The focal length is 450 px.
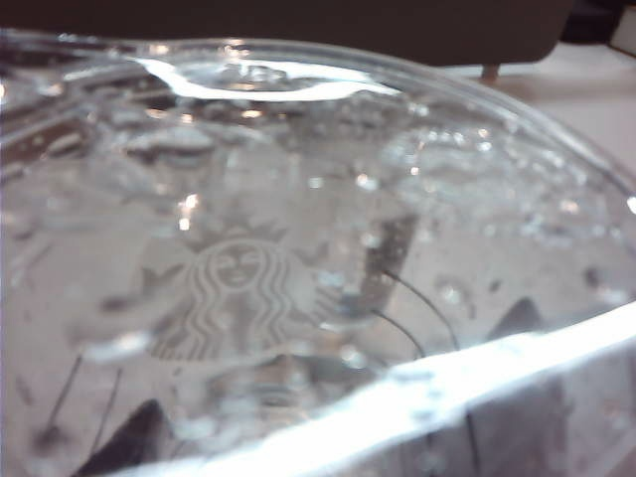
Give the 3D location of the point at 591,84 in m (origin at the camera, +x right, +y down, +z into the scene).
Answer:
(0.422, -0.246, 0.721)

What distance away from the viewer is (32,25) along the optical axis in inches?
17.19

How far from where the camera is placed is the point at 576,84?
28.12 inches

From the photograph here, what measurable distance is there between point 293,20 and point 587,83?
1.629 ft

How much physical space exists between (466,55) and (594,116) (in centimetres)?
19.2

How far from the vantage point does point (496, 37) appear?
0.65 meters

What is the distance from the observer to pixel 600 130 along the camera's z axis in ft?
1.88

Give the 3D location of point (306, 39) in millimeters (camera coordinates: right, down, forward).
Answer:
(-24, -243, 549)

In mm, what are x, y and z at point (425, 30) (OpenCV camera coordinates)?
(132, -278, 601)

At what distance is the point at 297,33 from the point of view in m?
0.54

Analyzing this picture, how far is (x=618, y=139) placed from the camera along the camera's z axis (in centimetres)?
55.3

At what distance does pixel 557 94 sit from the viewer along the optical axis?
26.38 inches

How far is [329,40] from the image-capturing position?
1.839 ft

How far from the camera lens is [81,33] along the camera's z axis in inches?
18.02

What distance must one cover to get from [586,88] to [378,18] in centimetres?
37.0
